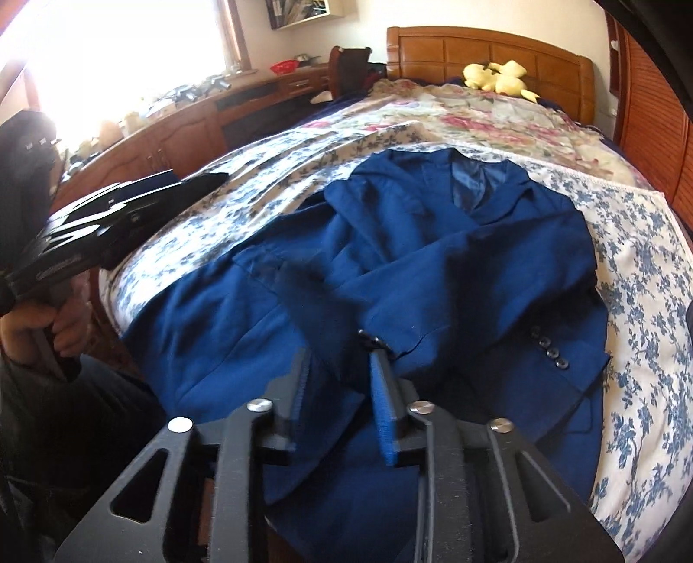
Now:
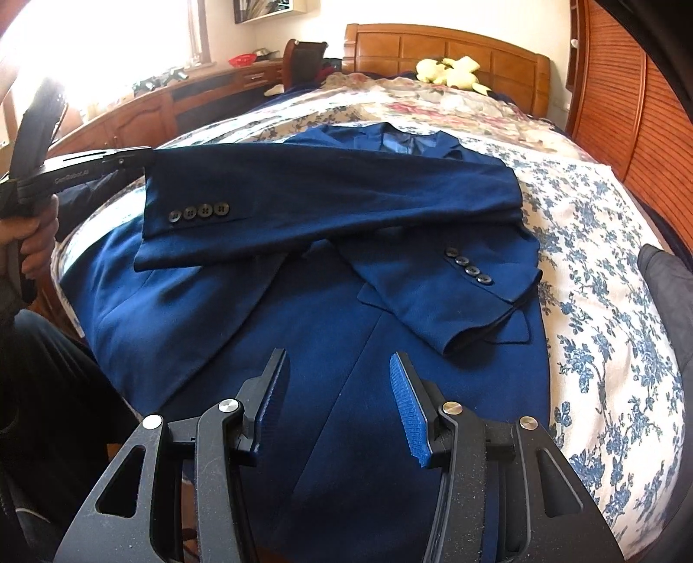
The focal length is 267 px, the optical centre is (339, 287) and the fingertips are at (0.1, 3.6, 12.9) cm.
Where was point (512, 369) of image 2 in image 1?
[572, 460]
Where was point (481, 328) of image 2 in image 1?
[556, 423]
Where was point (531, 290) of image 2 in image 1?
[599, 377]
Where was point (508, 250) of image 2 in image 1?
[582, 324]
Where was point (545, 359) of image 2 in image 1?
[598, 442]
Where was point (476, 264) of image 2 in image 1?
[555, 345]
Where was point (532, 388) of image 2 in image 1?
[583, 473]
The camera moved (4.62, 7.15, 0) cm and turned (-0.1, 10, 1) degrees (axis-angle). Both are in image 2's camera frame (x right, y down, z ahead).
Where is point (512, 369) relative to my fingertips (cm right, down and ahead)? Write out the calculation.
In image 1: (572, 460)
Lens distortion: too large to triangulate
Depth by eye ≈ 13.4 cm
Right of the camera ≈ 10.7 cm
Down from the camera ≈ 5.1 cm
Offset = (right, down, depth) - fingertips = (10.7, 5.1, 13.4) - (0.1, 3.6, 12.9) = (10.6, 1.5, 0.5) cm
Would the fingertips close on that exact spot? no
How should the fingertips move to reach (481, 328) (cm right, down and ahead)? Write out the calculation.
In image 1: (556, 423)
Lens distortion: too large to triangulate
Depth by eye ≈ 15.6 cm
Right of the camera ≈ 9.3 cm
Down from the camera ≈ 2.7 cm
Offset = (right, down, depth) - fingertips = (9.3, 2.7, 15.6) - (0.1, 3.6, 12.9) = (9.2, -0.9, 2.7) cm
Would the fingertips close on that exact spot? no
